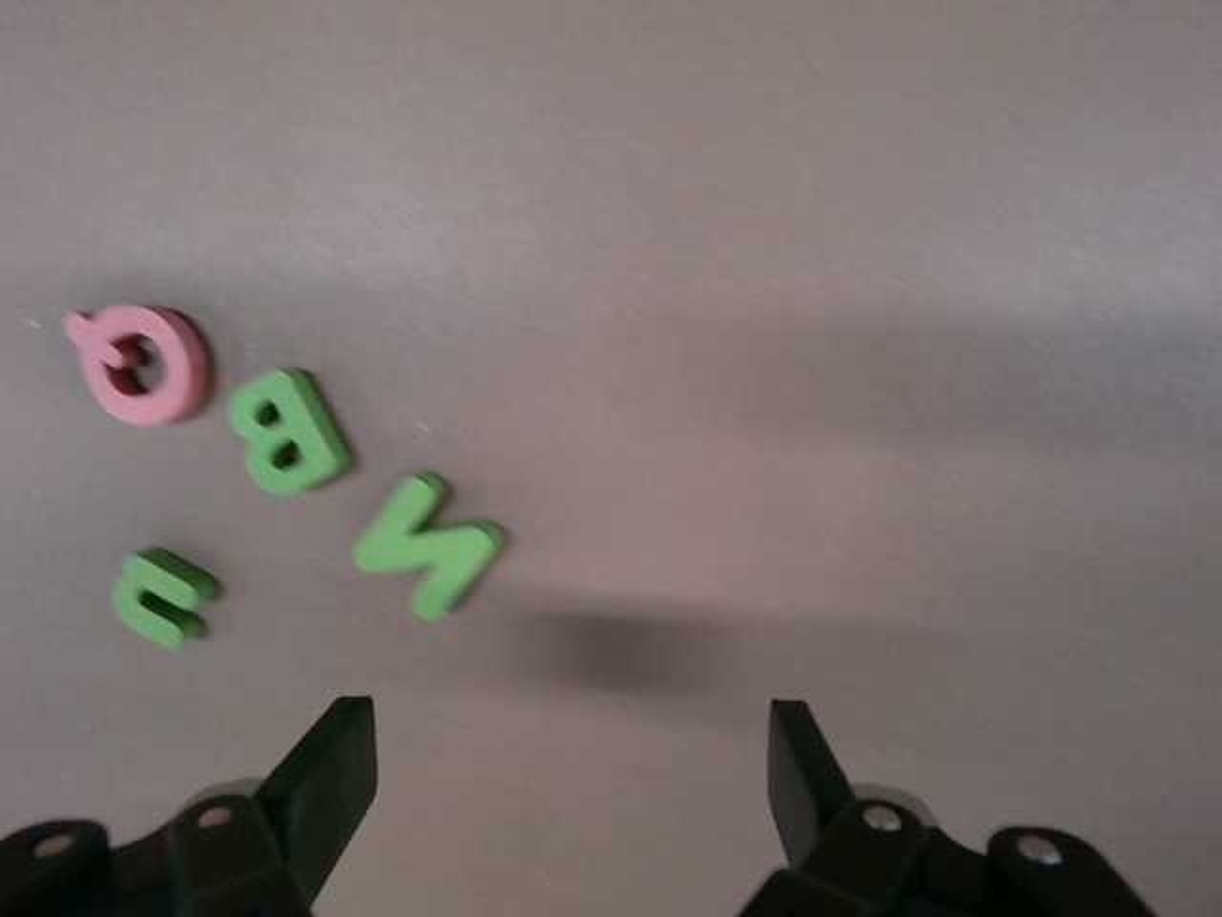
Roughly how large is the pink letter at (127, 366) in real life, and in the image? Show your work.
Real span ~ 3.5 cm
Edge pixels: (84, 375), (206, 352)
Span in pixels = sqrt((206 - 84)**2 + (375 - 352)**2) = 124 px
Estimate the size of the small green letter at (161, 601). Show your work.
Real span ~ 2.5 cm
Edge pixels: (145, 634), (182, 561)
Span in pixels = sqrt((182 - 145)**2 + (634 - 561)**2) = 82 px
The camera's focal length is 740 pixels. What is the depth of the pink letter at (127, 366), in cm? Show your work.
Distance = focal length * real span / span in pixels = 740 * 3.5 / 124 = 20.9 cm
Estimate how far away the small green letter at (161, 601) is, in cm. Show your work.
Distance = focal length * real span / span in pixels = 740 * 2.5 / 82 = 22.6 cm
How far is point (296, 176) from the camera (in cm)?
19.1
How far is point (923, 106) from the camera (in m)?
0.17
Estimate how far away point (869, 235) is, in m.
0.18
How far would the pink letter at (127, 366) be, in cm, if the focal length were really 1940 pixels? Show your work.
Distance = focal length * real span / span in pixels = 1940 * 3.5 / 124 = 54.8 cm
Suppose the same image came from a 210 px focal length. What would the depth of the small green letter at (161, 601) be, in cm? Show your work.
Distance = focal length * real span / span in pixels = 210 * 2.5 / 82 = 6.4 cm
